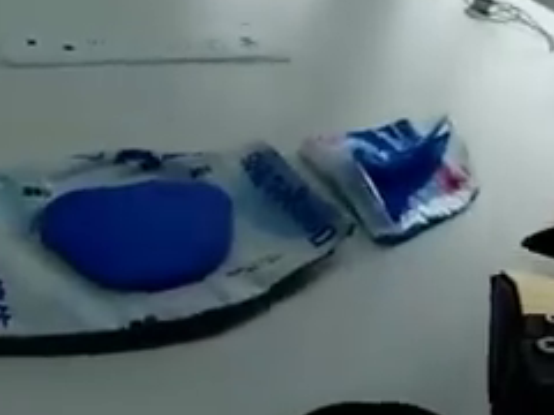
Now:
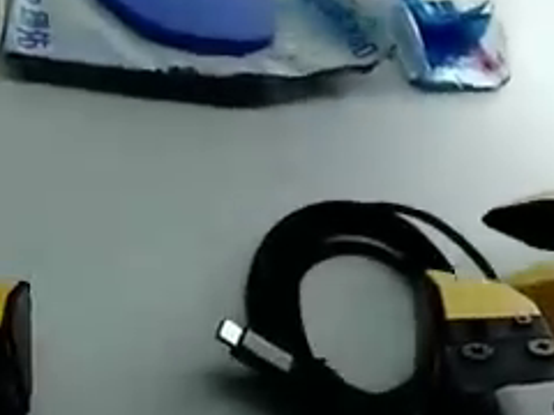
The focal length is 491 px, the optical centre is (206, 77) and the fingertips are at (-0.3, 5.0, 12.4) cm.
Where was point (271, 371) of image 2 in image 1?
out of view
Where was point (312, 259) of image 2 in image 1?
out of view
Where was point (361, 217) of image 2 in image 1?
out of view
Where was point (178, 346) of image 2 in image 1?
out of view
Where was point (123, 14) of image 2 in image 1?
[75, 263]
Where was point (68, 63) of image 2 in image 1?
[32, 338]
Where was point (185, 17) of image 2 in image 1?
[138, 252]
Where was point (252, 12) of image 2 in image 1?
[205, 223]
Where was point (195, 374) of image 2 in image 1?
out of view
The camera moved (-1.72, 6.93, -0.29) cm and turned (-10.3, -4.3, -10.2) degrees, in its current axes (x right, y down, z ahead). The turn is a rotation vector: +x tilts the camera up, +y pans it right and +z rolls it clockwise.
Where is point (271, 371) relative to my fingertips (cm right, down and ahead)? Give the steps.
Same point in image 1: out of view, so can't triangulate
Depth by eye ≈ 12.9 cm
Right of the camera ≈ 2.0 cm
Down from the camera ≈ 9.0 cm
From the fingertips = (right, down, depth) - fingertips = (2.0, 9.0, 12.9) - (-0.3, 5.0, 12.4) = (2.3, 4.0, 0.5) cm
If I closed now, would that point be between the fingertips? no
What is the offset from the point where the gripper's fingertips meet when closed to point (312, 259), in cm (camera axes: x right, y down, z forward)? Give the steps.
Same point in image 1: out of view, so can't triangulate
Depth by eye ≈ 17.6 cm
Right of the camera ≈ 4.1 cm
Down from the camera ≈ 7.0 cm
From the fingertips = (right, down, depth) - fingertips = (4.1, 7.0, 17.6) - (-0.3, 5.0, 12.4) = (4.4, 2.0, 5.2) cm
If I closed now, would that point be between the fingertips? no
